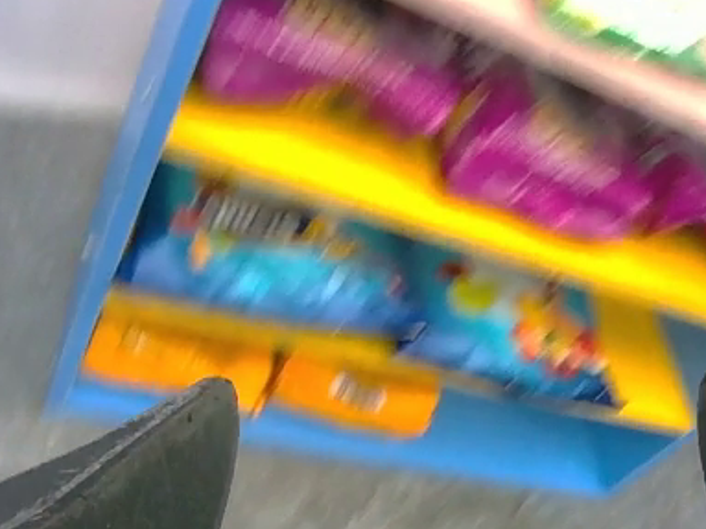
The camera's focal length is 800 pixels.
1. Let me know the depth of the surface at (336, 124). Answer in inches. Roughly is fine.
roughly 19 inches
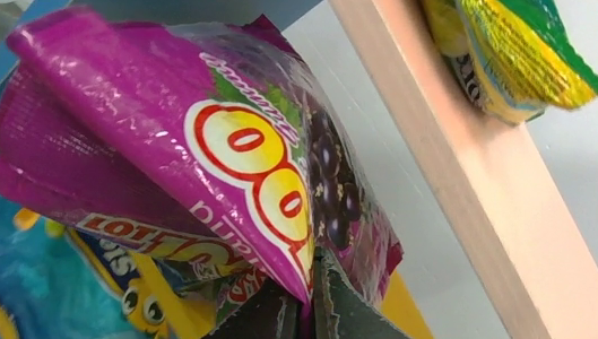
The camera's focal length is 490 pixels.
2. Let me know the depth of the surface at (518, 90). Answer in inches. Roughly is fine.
roughly 6 inches
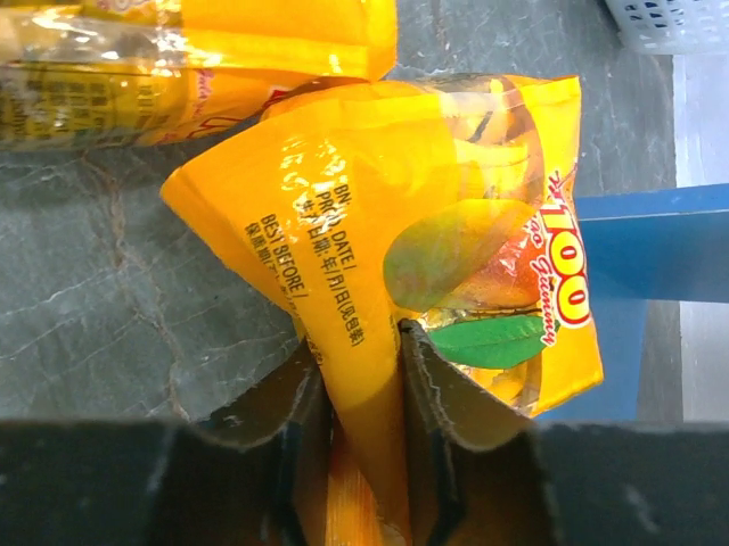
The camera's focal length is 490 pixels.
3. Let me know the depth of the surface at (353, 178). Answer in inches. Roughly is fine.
roughly 4 inches
